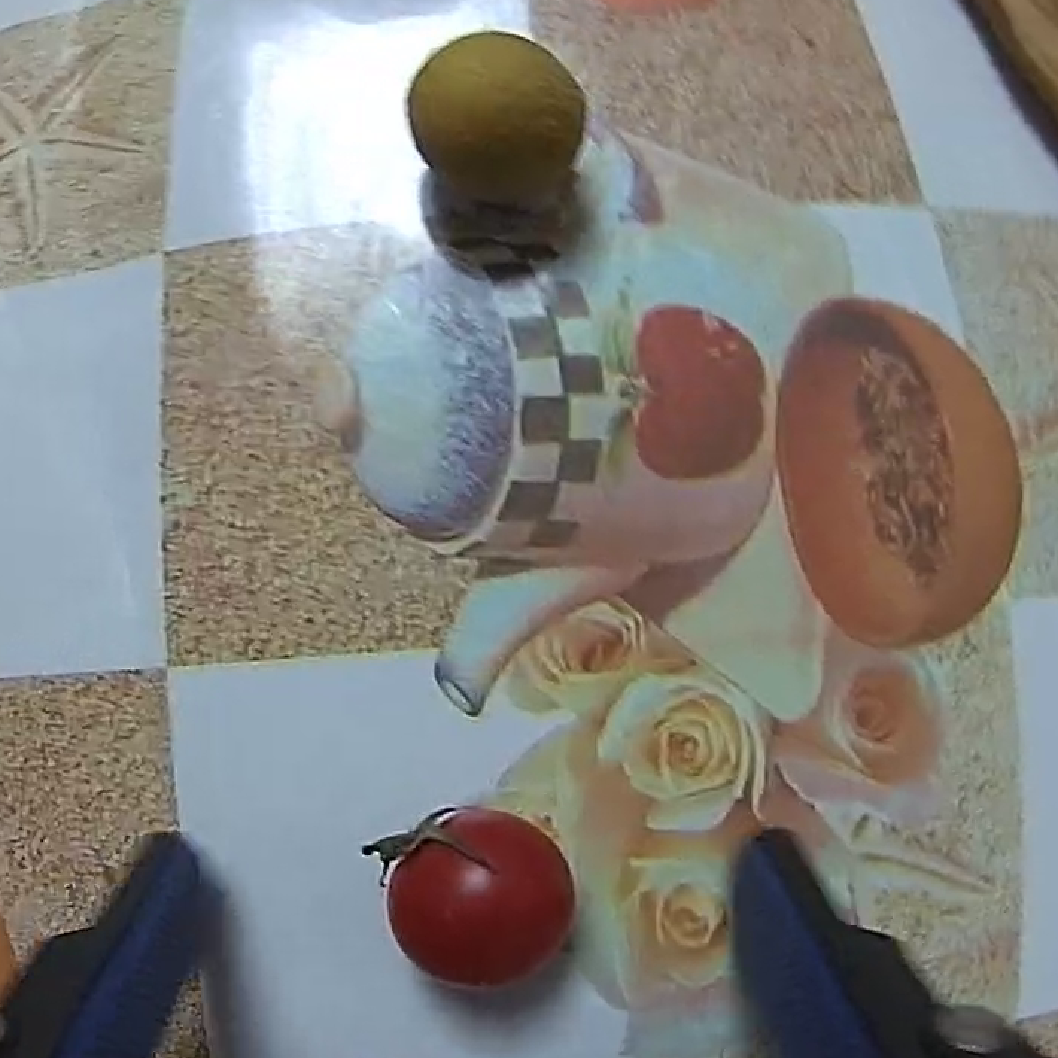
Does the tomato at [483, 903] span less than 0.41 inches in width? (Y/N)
N
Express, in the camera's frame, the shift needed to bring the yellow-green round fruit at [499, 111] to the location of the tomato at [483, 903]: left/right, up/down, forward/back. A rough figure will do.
0 inches left, 4 inches down, 0 inches back
